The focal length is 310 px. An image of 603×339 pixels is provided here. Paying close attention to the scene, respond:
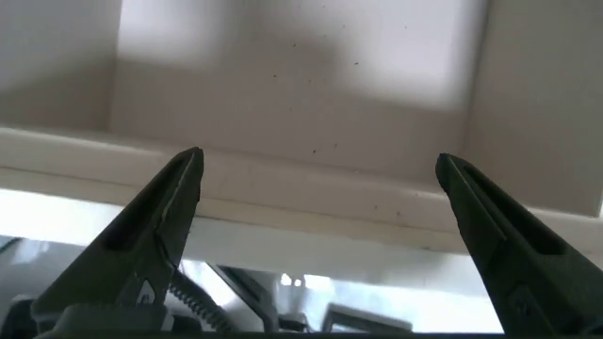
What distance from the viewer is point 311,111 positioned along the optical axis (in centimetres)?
26.7

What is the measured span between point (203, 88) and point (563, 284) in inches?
10.23

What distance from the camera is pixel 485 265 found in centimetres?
9.3

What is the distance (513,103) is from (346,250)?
18.3 centimetres

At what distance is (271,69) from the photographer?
0.262 metres

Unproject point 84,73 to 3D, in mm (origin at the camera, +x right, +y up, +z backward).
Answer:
(-157, 69, -222)

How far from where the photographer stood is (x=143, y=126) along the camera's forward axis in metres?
0.268

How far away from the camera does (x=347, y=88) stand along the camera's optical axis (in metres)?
0.265

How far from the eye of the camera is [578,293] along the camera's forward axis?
67 mm

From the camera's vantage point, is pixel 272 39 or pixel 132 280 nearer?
pixel 132 280

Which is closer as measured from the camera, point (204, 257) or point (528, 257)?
point (528, 257)

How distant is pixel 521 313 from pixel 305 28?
0.243 metres

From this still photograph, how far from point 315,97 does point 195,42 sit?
0.111 meters

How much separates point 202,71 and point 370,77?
0.145 metres

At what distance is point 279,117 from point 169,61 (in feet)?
0.344

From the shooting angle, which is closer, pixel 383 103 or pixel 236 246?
pixel 236 246

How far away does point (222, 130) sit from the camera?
0.882 feet

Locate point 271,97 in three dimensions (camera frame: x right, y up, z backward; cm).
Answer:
(-2.4, 6.2, -26.5)

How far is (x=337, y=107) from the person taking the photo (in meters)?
0.267

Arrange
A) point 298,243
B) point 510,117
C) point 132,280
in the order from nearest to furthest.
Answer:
point 132,280 → point 298,243 → point 510,117

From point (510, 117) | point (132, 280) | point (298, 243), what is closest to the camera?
point (132, 280)

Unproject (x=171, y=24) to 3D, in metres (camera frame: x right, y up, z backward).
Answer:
(-0.108, 0.121, -0.257)

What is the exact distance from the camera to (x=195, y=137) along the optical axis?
0.882 feet
